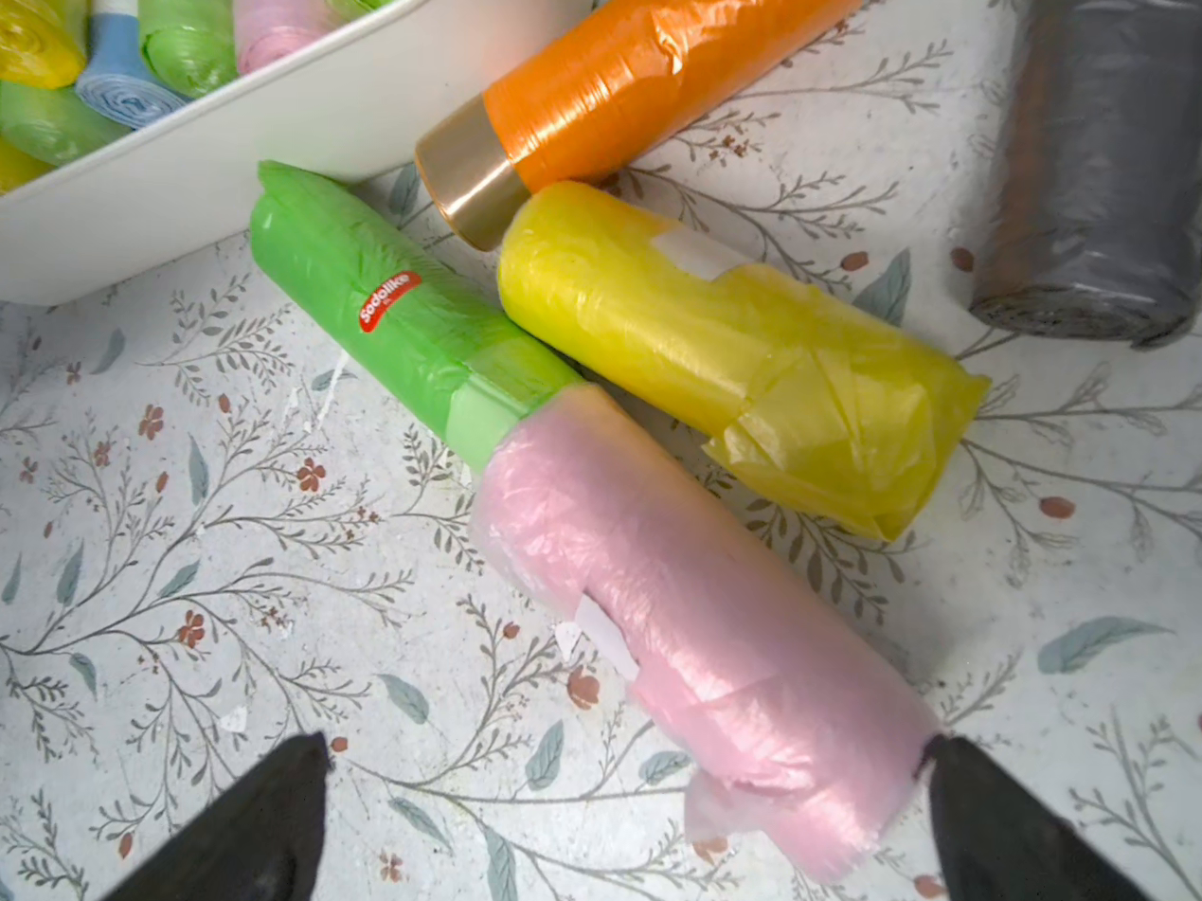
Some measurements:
Question: Once the image is turned upside down by a half-turn rotation, is the yellow roll @ (828, 405) on the right or left of the green roll @ (411, 321)?
Answer: left

Question: A scan reads the image's pixels row by row starting from the top. Which does it reach first, the yellow roll @ (828, 405) or the pink roll @ (803, 728)?
Answer: the yellow roll

Question: Which way would a fan aimed from the yellow roll @ (828, 405) at the green roll @ (411, 321) push the air, right or left as seen by the camera?
Answer: left

